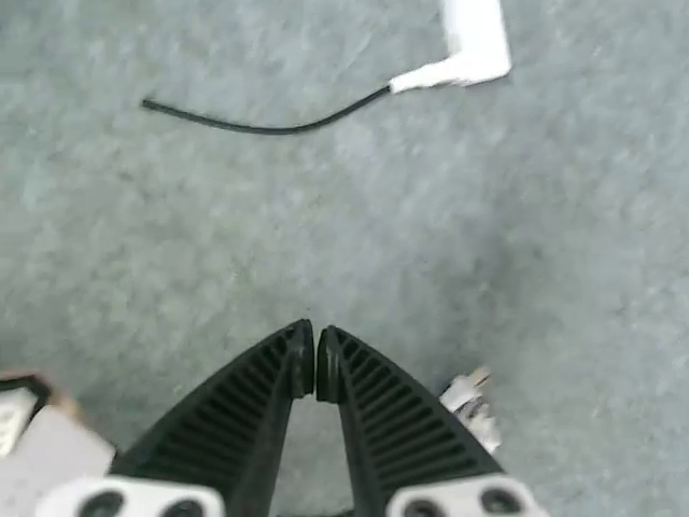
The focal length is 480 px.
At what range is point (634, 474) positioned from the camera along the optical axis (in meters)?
0.378

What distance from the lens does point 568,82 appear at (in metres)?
0.289

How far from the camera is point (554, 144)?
0.295 metres

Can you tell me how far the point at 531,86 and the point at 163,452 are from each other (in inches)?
10.83

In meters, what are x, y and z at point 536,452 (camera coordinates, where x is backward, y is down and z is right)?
(-0.344, 0.137, 0.128)

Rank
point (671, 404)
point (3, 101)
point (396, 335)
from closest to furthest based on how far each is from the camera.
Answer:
1. point (3, 101)
2. point (396, 335)
3. point (671, 404)

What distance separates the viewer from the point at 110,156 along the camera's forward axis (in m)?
0.234

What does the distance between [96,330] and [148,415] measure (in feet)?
0.179

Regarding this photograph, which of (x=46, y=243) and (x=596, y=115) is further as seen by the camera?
(x=596, y=115)

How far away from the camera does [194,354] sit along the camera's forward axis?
10.40 inches

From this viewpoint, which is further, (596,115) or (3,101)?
(596,115)

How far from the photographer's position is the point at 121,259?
0.803ft

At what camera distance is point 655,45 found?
0.300 metres

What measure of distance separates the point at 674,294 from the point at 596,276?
7.1 cm

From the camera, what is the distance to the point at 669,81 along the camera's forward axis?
12.14 inches

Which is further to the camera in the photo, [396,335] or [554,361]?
[554,361]

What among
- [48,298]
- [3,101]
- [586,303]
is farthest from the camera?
[586,303]

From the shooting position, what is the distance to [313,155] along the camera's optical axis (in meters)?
0.258

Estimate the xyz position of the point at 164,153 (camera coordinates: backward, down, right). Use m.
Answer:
(-0.240, -0.052, -0.094)

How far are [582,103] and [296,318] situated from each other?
8.42 inches

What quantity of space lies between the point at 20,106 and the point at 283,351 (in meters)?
0.192

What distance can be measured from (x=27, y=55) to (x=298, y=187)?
0.135 metres

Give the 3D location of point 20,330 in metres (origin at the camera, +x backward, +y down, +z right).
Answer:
(-0.240, 0.035, -0.165)
